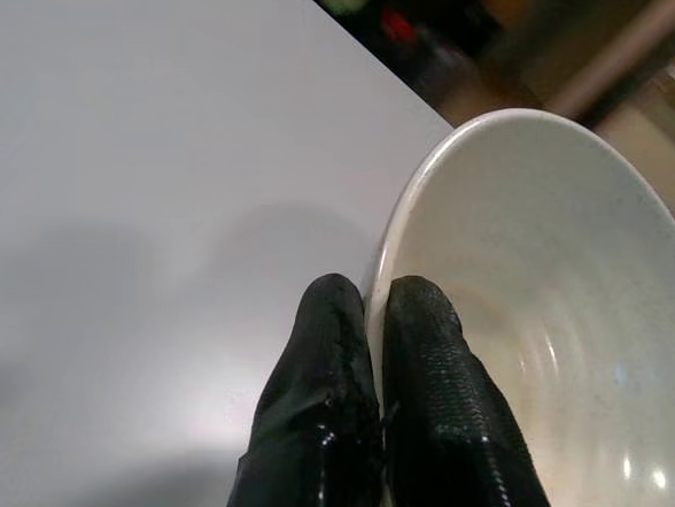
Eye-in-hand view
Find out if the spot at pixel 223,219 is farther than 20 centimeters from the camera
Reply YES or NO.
YES.

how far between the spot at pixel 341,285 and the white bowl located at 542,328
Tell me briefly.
Around 12.1 centimeters.

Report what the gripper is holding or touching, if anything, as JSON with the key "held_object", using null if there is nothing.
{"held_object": "white bowl"}

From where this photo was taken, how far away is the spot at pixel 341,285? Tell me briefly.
About 8.1 centimeters from the camera.

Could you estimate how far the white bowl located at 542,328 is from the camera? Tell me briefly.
Somewhere near 17.3 centimeters.

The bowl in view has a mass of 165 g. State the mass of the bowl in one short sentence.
The bowl has a mass of 165 g.

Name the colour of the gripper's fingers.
Black

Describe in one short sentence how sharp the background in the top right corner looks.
The background in the top right corner is blurry.

